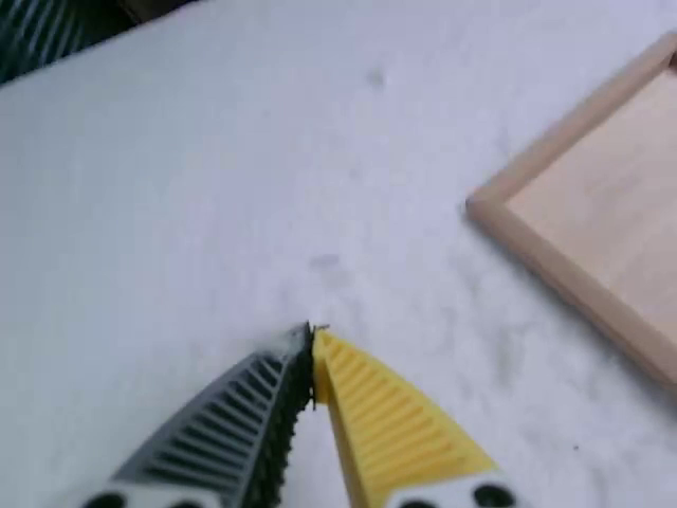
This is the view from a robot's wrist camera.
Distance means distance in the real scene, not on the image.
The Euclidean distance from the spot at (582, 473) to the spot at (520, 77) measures 183 mm.
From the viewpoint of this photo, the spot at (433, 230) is 214 mm away.
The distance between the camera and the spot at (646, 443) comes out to 152 mm.
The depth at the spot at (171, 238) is 261 mm.
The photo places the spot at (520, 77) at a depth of 243 mm.
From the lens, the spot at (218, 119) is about 303 mm away.
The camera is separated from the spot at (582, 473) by 153 mm.
